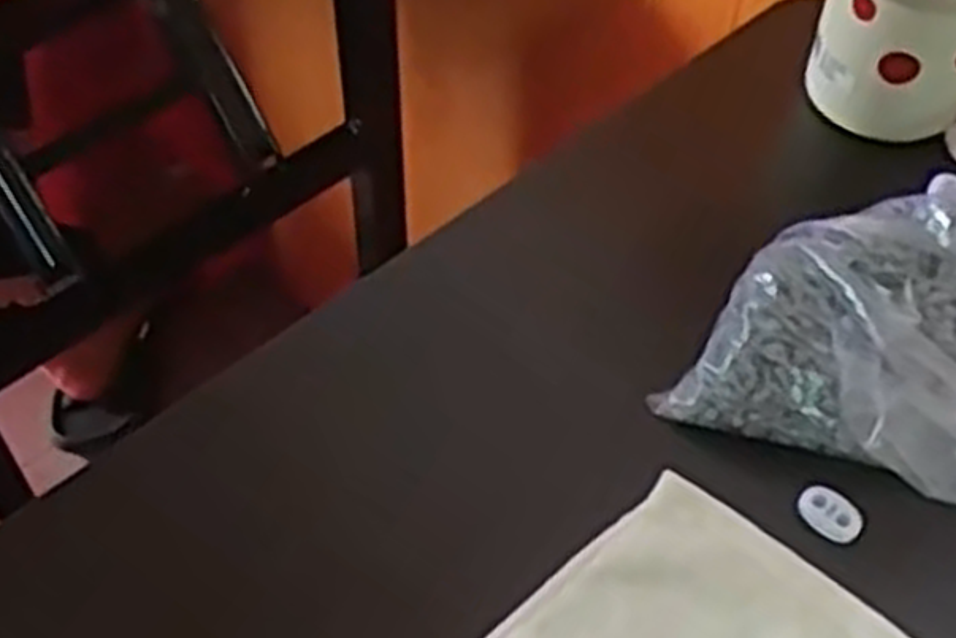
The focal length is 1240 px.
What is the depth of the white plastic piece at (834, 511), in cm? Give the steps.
Edge pixels: (799, 495), (861, 535)
True size ≈ 2.6 cm
Size in pixels = √((861 − 799)² + (535 − 495)²) = 74 px
Depth = focal length × true size ÷ size in pixels = 1240 × 2.6 ÷ 74 = 43.6 cm
